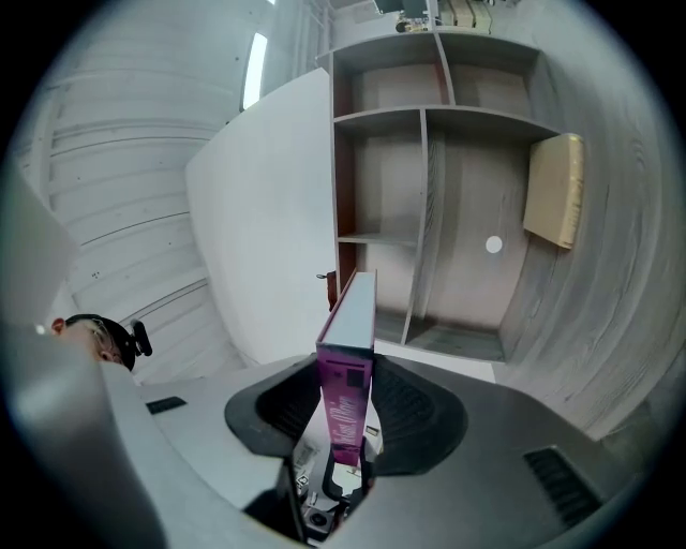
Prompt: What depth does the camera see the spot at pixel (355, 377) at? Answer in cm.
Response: roughly 9.0cm

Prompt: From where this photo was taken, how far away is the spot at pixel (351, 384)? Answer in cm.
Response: roughly 9.2cm

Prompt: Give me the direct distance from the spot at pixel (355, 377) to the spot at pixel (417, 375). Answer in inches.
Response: roughly 1.5in

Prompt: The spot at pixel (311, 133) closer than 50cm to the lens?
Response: yes

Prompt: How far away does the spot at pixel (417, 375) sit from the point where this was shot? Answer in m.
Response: roughly 0.068m

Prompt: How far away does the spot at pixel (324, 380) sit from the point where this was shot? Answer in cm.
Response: roughly 9.5cm

